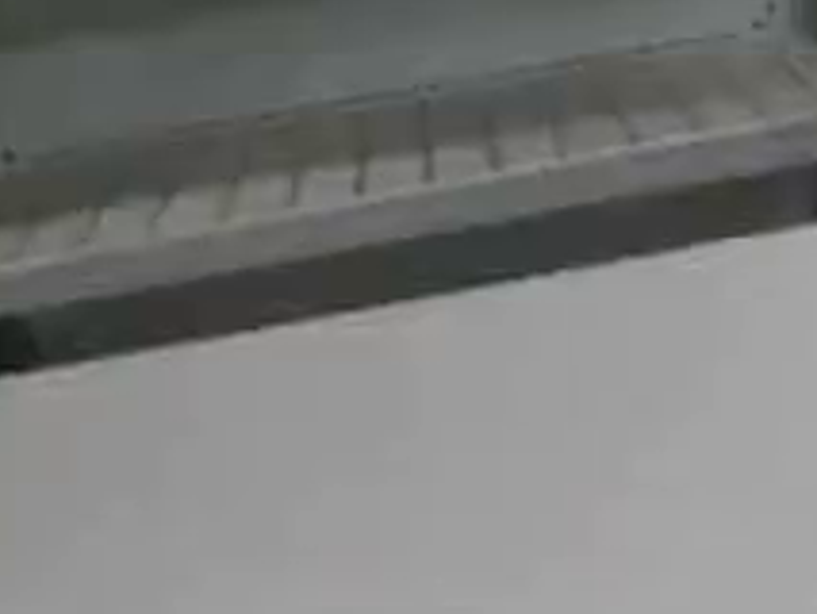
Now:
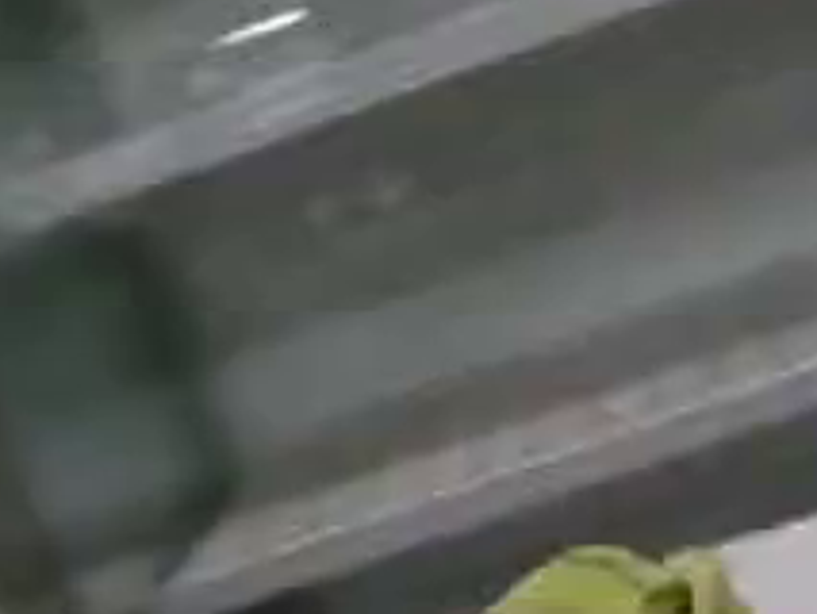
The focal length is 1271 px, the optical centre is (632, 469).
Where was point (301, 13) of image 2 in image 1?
out of view
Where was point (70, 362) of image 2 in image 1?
out of view
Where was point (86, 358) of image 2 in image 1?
out of view
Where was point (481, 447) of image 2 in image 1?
[230, 195]
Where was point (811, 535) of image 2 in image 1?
[578, 287]
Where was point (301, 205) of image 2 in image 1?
out of view
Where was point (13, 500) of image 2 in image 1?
out of view
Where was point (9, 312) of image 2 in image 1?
out of view
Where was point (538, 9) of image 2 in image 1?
out of view
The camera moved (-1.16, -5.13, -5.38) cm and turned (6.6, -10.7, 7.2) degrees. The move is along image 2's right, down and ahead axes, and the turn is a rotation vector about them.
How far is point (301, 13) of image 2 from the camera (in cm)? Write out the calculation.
Match in image 1: out of view, so can't triangulate
Depth ≈ 133.6 cm
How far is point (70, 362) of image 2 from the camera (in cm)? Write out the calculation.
Match in image 1: out of view, so can't triangulate
Depth ≈ 115.3 cm
